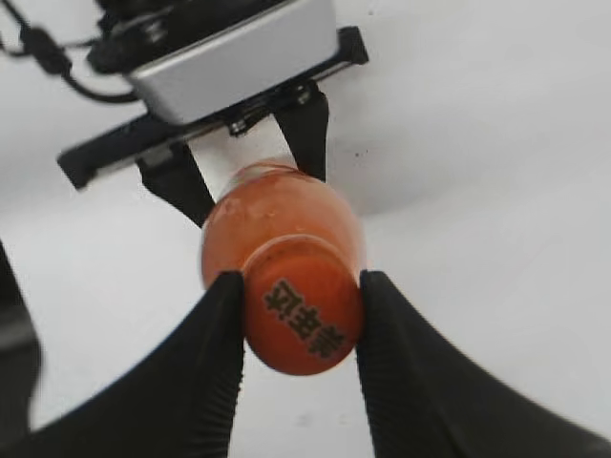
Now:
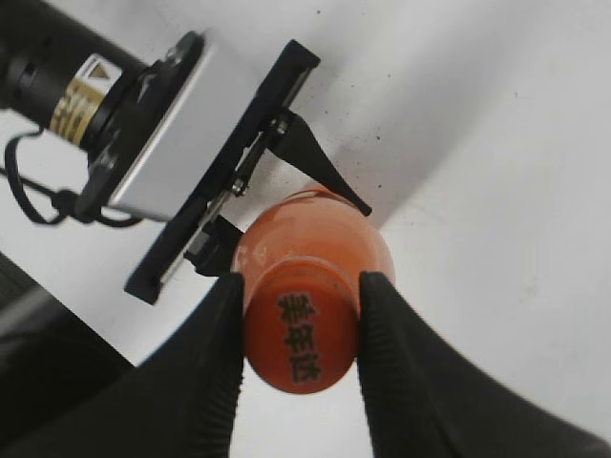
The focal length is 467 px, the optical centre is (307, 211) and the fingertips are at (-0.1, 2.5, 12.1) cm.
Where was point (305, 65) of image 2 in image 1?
[354, 56]
